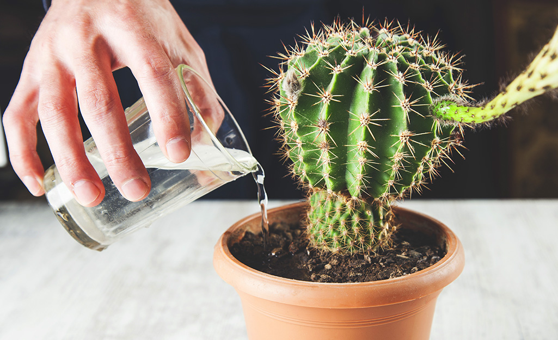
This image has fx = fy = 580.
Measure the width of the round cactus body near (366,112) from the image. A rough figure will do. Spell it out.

ten centimetres

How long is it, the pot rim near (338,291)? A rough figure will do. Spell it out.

thirteen centimetres

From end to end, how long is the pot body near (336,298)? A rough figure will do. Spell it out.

thirteen centimetres

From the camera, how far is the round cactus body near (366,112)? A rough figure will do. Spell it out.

thirty-one centimetres

